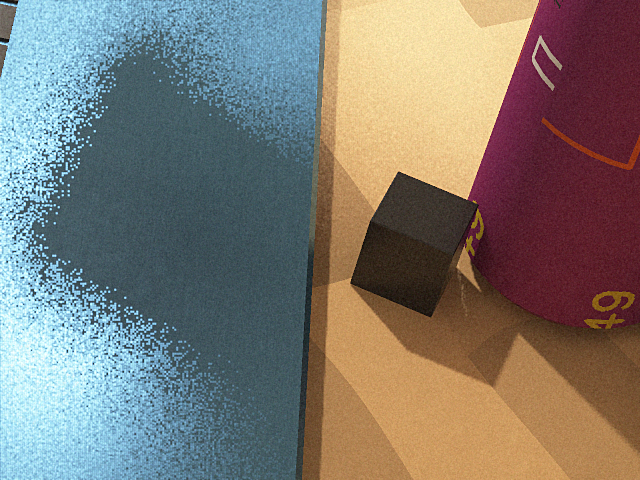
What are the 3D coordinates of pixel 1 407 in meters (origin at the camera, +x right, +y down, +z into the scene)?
(-0.077, 0.041, 0.524)

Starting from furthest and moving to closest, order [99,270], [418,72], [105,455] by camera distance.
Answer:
[418,72] → [99,270] → [105,455]

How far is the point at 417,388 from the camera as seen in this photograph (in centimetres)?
57.8

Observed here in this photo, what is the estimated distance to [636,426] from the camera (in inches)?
23.07

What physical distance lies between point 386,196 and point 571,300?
0.192 ft

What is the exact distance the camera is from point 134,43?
640mm

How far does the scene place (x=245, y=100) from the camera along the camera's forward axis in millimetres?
632

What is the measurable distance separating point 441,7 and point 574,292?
0.15m

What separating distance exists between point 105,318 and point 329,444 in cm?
6.6

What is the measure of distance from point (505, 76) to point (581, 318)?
11.8 cm

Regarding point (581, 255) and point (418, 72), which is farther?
point (418, 72)

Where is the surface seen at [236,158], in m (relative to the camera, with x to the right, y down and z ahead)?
(-0.024, -0.023, 0.612)

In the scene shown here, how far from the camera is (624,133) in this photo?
55.6 centimetres

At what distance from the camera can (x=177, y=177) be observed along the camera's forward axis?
0.60 m

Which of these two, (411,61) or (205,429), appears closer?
(205,429)

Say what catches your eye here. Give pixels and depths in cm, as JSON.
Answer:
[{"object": "block", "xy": [413, 244], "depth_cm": 58.6}]

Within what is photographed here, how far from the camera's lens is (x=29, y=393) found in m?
0.53

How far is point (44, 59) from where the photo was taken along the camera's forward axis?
625mm
